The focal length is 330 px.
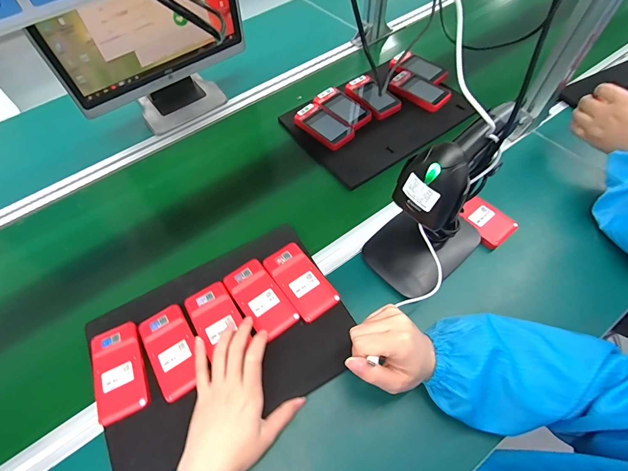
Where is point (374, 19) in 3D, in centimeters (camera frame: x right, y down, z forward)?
(15.0, -54.1, 85.2)

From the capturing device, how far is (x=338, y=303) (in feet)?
1.56

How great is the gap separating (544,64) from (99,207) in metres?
2.52

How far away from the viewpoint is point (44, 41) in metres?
0.54

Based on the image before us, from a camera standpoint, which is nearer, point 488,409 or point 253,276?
point 488,409

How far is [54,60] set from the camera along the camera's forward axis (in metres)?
0.56

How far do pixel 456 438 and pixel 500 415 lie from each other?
58mm

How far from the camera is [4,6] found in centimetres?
23.4

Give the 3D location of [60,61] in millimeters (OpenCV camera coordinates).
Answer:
(-446, -305, 569)

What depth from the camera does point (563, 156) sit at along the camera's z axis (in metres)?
0.65

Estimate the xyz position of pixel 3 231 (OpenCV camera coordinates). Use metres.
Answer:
(-1.583, -0.019, 1.617)

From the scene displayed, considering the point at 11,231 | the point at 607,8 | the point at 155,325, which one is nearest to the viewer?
the point at 155,325

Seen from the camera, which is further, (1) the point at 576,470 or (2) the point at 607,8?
(2) the point at 607,8

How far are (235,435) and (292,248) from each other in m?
0.26

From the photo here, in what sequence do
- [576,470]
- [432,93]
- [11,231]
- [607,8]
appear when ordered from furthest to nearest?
[11,231], [432,93], [607,8], [576,470]

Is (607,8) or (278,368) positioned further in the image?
(607,8)

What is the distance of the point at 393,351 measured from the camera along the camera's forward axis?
1.116ft

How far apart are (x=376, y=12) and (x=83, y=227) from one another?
2214 mm

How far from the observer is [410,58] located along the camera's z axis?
31.52 inches

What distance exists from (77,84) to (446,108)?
0.73 metres

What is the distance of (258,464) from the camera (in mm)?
382

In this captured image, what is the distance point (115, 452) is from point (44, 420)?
67.61 inches

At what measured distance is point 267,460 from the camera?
38.5cm
